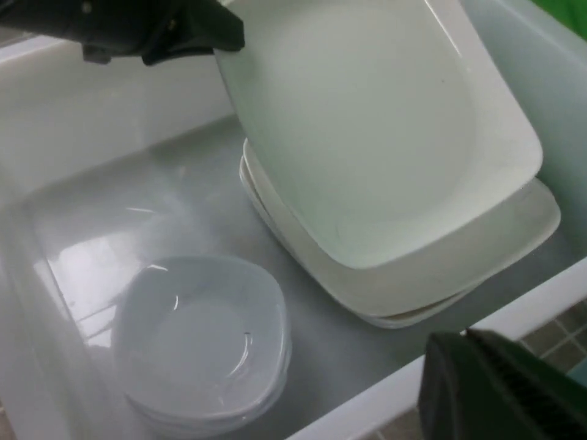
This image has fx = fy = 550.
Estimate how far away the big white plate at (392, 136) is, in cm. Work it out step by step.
Real size ≈ 20.6 cm
Opposite edges: (262, 163), (478, 37)
Apparent size = sqrt((478 - 262)^2 + (163 - 37)^2) = 250 px
Depth = focal length * real size / apparent size = 550 * 20.6 / 250 = 45.3 cm
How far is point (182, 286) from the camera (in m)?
0.448
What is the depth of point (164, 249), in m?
0.527
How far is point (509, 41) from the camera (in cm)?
51.1
